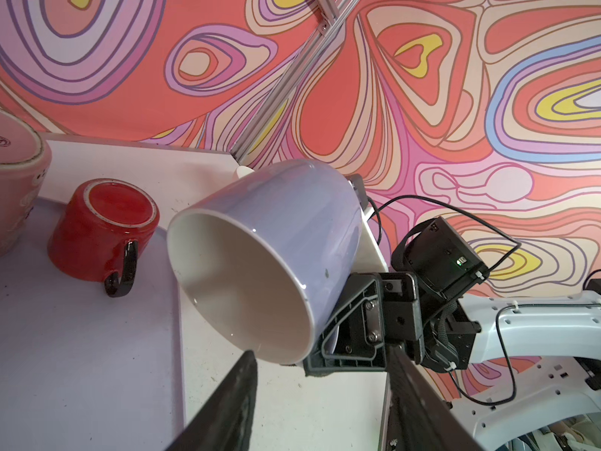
Estimate the distance from the camera to pixel (583,23). Answer: The camera is 0.450m from pixel (583,23).
Estimate the distance from the camera to the red mug located at (102,230). Answer: The camera is 0.287m from the red mug located at (102,230).
Estimate the distance from the camera to pixel (233,204). Answer: The camera is 0.111m from pixel (233,204).
Estimate the distance from the camera to pixel (360,293). Answer: The camera is 0.184m from pixel (360,293).
Estimate the distance from the camera to pixel (352,121). Answer: The camera is 0.680m from pixel (352,121).
